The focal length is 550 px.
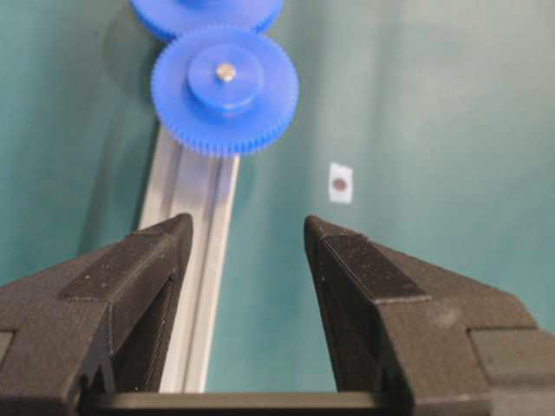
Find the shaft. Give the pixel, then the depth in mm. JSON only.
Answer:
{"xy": [226, 73], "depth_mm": 380}

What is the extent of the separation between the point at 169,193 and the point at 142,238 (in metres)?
0.296

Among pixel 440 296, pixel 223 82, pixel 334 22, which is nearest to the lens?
pixel 440 296

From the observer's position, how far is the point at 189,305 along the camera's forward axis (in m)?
0.406

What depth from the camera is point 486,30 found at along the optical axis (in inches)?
20.41

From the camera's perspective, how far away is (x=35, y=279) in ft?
0.351

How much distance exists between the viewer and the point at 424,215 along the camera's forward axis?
455mm

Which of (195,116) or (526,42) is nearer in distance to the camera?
(195,116)

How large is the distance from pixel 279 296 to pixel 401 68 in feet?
0.786

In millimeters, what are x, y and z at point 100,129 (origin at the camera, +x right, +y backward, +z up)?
(-136, -449, 61)

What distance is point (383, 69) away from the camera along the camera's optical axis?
0.500m

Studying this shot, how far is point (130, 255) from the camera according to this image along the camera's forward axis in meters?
0.124

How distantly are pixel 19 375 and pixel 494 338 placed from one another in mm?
77

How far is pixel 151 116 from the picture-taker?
1.503 ft

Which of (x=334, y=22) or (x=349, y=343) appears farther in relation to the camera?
(x=334, y=22)

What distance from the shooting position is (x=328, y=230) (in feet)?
0.481

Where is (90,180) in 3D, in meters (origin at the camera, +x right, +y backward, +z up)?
(-0.139, -0.434, 0.019)

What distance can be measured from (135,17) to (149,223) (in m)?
0.196
